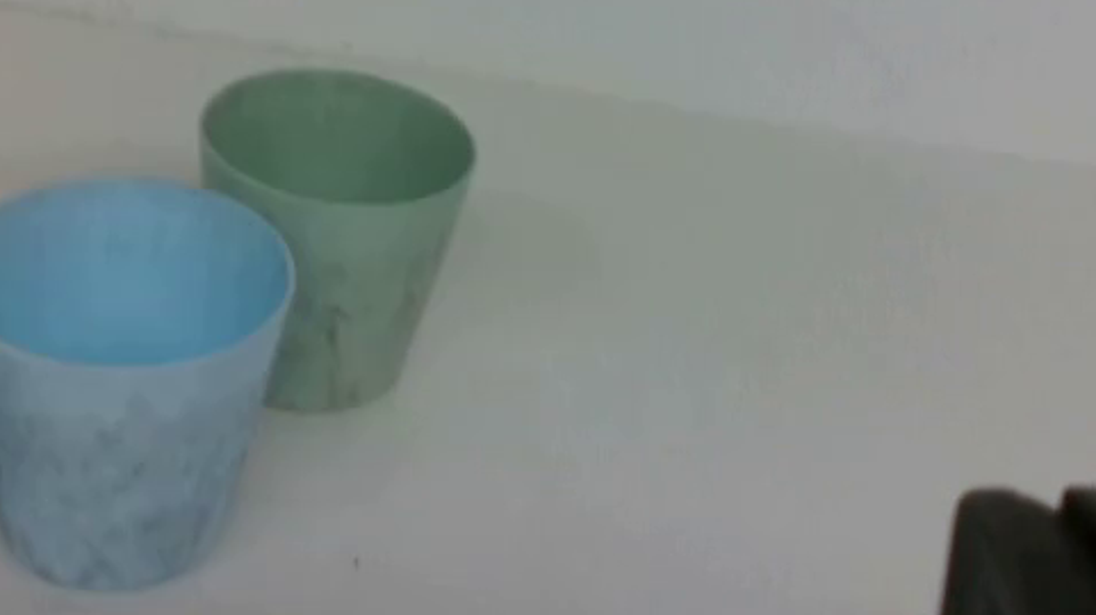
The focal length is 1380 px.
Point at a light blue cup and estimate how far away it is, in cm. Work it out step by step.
Pixel: (117, 304)
Edge pixels: (119, 178), (119, 588)
Size in the image = 588 - 178 = 410 px
Actual size ≈ 9.9 cm
Depth = focal length * actual size / size in the image = 1380 * 9.9 / 410 = 33.3 cm
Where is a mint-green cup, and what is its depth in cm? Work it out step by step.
Pixel: (358, 165)
Edge pixels: (312, 71), (400, 375)
Size in the image = sqrt((400 - 312)^2 + (375 - 71)^2) = 316 px
Actual size ≈ 9.7 cm
Depth = focal length * actual size / size in the image = 1380 * 9.7 / 316 = 42.4 cm
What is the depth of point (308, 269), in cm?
37.1
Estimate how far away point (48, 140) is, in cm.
51.9
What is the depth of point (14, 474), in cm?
30.9
